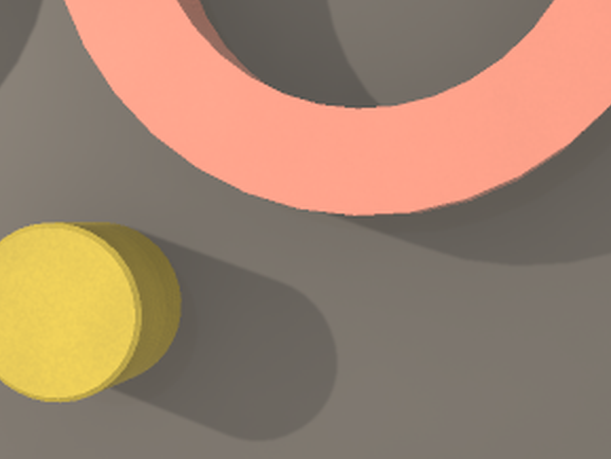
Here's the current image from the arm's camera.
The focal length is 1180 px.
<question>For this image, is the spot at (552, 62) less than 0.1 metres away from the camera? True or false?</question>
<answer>false</answer>
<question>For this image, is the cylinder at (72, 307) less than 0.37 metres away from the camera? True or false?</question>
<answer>true</answer>
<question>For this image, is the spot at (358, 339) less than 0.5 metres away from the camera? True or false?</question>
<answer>true</answer>
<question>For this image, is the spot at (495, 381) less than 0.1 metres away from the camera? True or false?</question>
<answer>false</answer>
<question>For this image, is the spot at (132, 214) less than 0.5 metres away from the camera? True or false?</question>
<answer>true</answer>
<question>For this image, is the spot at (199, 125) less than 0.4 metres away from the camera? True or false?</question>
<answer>true</answer>
